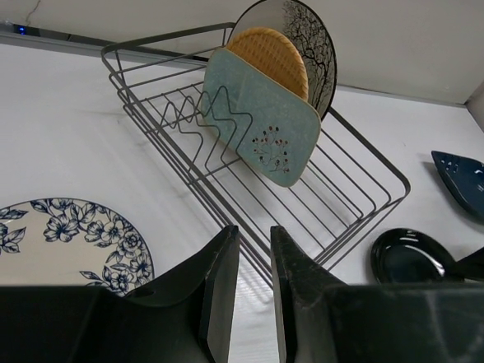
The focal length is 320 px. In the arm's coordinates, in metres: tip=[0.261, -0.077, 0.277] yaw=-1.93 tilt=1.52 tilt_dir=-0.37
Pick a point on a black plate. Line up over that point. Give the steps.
Black plate: pixel (405, 256)
Going straight down, the gripper lands at: (192, 344)
Gap right in the picture ~ 0.318 m
Gap up in the picture ~ 0.147 m
Picture right, in the arm's axes = (cos(yaw), sin(yaw)) = (cos(-1.93), sin(-1.93)) = (-0.352, -0.936)
Picture up, in the arm's axes = (-sin(yaw), cos(yaw)) = (0.936, -0.352)
Move = gap right * picture right + gap up * picture up = 0.318 * (-0.352, -0.936) + 0.147 * (0.936, -0.352) = (0.026, -0.349) m
Goal = tip + move = (0.261, -0.077) + (0.026, -0.349) = (0.287, -0.426) m
Length of the move = sqrt(0.026**2 + (-0.349)**2) = 0.350 m
Lined up before moving (within 0.02 m)? 0.350 >= 0.02, so no
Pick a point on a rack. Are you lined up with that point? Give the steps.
Rack: pixel (350, 187)
Going straight down, the gripper lands at: (192, 344)
Gap right in the picture ~ 0.239 m
Gap up in the picture ~ 0.269 m
Picture right, in the arm's axes = (cos(yaw), sin(yaw)) = (cos(-1.93), sin(-1.93)) = (-0.352, -0.936)
Picture up, in the arm's axes = (-sin(yaw), cos(yaw)) = (0.936, -0.352)
Move = gap right * picture right + gap up * picture up = 0.239 * (-0.352, -0.936) + 0.269 * (0.936, -0.352) = (0.168, -0.318) m
Goal = tip + move = (0.261, -0.077) + (0.168, -0.318) = (0.429, -0.395) m
Length of the move = sqrt(0.168**2 + (-0.318)**2) = 0.360 m
Lined up (within 0.02 m)? 0.360 >= 0.02, so no
